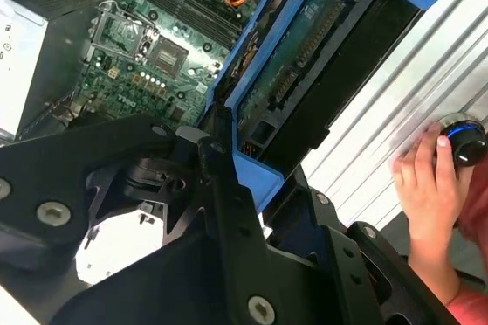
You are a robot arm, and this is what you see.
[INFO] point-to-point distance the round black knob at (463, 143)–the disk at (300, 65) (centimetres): 45
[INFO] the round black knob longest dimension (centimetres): 8
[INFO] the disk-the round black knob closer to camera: disk
